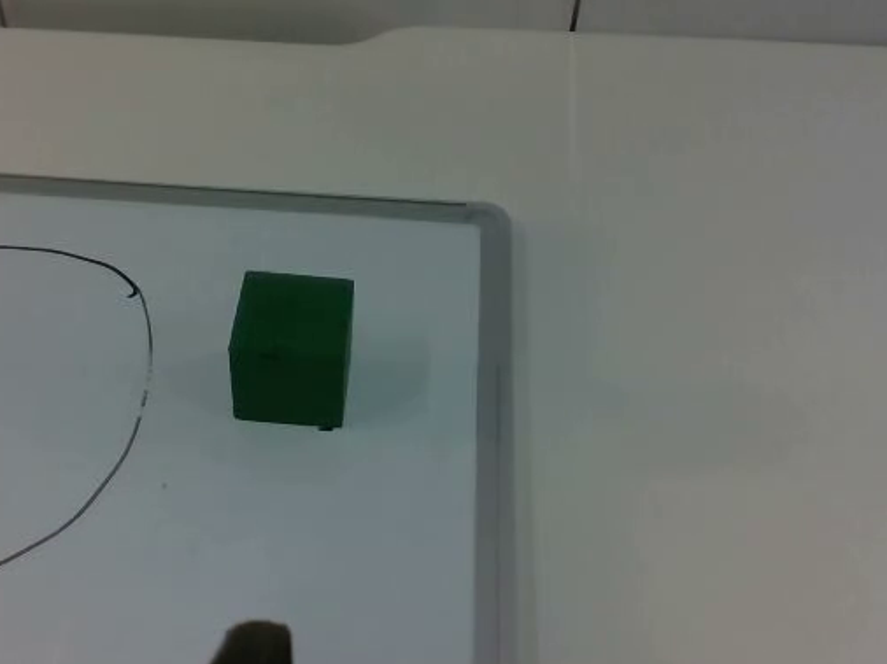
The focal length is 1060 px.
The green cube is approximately 50 millimeters in width.
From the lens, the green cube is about 448 millimeters away.
